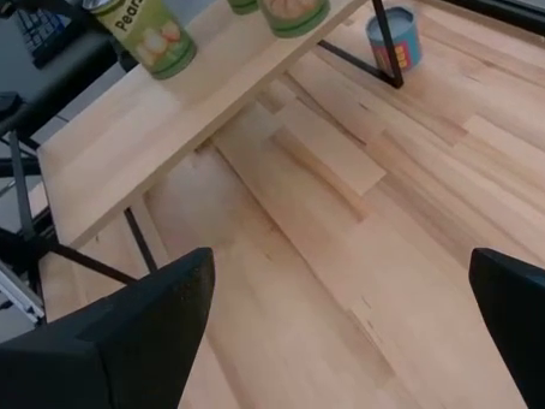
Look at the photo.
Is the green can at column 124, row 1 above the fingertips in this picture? Yes.
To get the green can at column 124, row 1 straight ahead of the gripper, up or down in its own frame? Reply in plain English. To aim directly at the green can at column 124, row 1, the end effector must shift, in its own frame, up.
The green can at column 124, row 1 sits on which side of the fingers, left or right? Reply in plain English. With the gripper as reference, the green can at column 124, row 1 sits to the left.
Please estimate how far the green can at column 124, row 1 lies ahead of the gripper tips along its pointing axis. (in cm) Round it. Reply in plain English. Projected onto the approach axis, the distance from the fingertips to the green can at column 124, row 1 comes to 32 cm.
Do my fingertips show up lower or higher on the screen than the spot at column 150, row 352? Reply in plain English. The fingertips are higher in the camera image.
